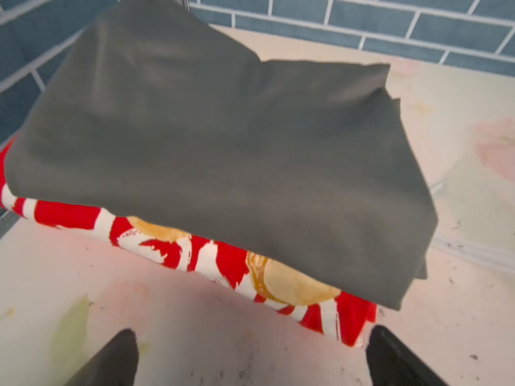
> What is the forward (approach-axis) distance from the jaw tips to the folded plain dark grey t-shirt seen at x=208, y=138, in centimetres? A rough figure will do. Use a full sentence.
The folded plain dark grey t-shirt seen at x=208, y=138 lies ahead of the gripper tips, along the gripper axis, by 9 centimetres.
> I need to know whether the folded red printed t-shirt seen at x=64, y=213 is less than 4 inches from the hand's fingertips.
no
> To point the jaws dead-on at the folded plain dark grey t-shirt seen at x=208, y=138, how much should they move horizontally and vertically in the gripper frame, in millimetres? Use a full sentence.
The alignment correction needed for the folded plain dark grey t-shirt seen at x=208, y=138 in the gripper frame is 23 millimetres to the left and 40 millimetres up.
